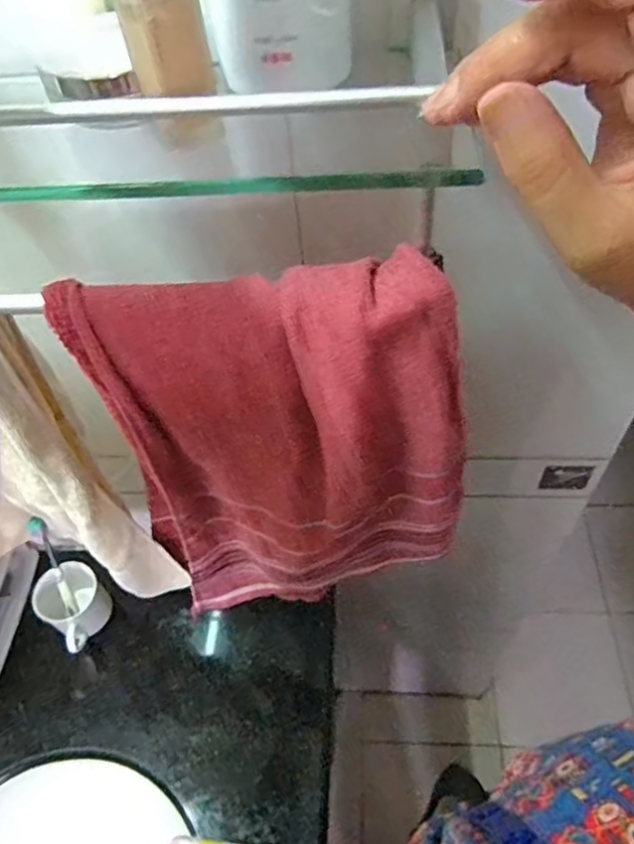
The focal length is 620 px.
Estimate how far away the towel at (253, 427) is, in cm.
45.0
